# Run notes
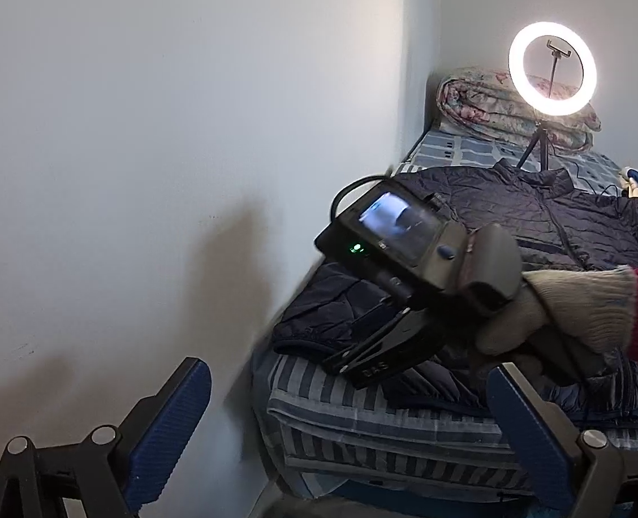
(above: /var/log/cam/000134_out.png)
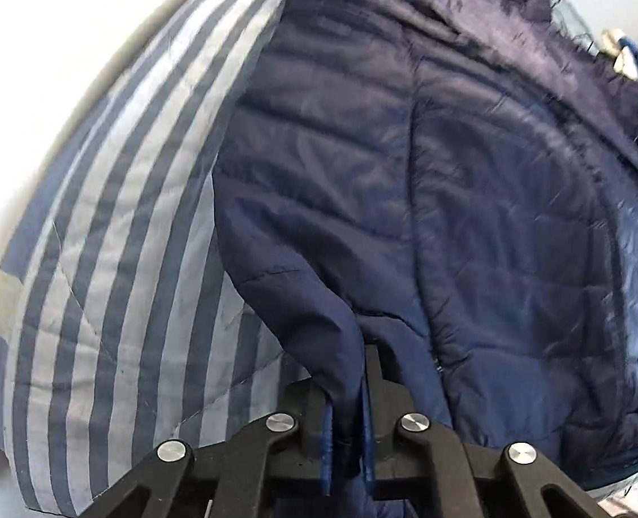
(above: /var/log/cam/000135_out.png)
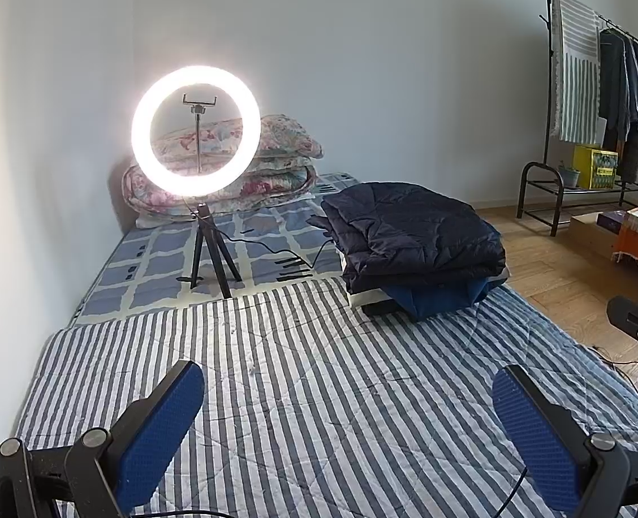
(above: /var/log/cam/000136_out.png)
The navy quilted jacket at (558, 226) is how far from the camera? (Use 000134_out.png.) 22.3 inches
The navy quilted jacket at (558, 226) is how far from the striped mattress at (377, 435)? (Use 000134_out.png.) 21.8 inches
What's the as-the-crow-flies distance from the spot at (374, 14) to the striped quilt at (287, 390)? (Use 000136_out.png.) 64.0 inches
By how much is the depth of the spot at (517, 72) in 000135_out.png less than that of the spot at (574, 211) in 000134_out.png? 13.7 inches
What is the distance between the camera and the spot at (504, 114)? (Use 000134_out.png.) 47.5 inches
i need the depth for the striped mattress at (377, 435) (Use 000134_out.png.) 11.2 inches
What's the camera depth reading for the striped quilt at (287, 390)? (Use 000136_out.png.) 18.6 inches
